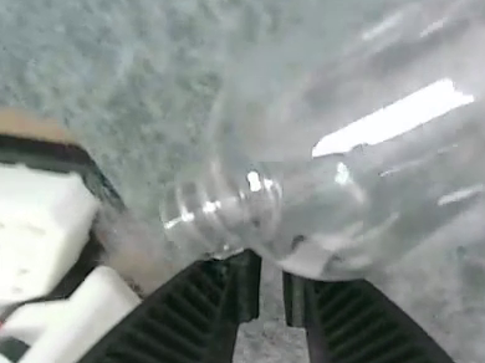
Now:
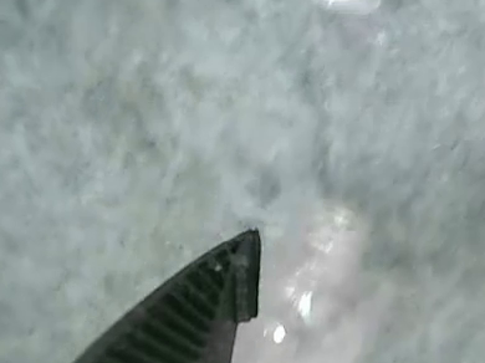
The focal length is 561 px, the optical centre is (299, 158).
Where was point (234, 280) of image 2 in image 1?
on the gripper
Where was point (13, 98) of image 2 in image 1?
out of view
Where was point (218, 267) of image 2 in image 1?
on the gripper
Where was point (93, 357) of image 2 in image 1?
on the gripper
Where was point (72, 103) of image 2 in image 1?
out of view
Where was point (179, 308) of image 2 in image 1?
on the gripper
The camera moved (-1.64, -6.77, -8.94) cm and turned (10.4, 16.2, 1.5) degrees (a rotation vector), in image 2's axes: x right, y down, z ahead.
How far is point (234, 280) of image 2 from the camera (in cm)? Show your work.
Same point in image 1: it moves with the camera, so can't triangulate
Estimated depth ~ 11.9 cm
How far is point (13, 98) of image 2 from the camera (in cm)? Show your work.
Same point in image 1: out of view, so can't triangulate
Estimated depth ~ 16.2 cm
